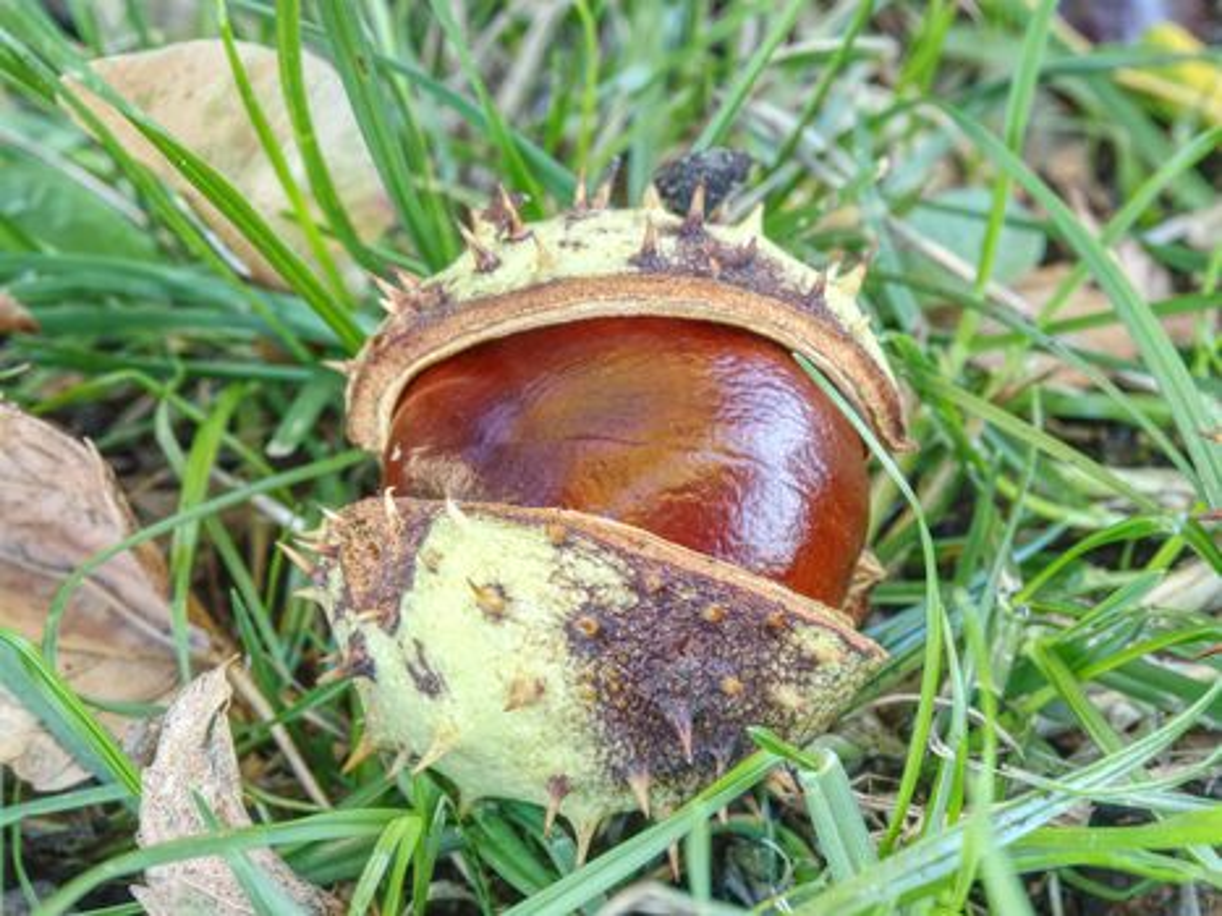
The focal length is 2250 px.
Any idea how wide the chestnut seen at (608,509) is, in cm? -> Around 4.7 cm, I'd say.
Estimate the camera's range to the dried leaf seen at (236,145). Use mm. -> Close to 234 mm.
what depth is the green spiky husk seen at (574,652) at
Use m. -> Estimated at 0.176 m.
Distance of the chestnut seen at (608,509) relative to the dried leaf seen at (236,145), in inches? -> It's about 3.0 in.
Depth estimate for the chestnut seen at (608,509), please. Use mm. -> Depth: 181 mm.
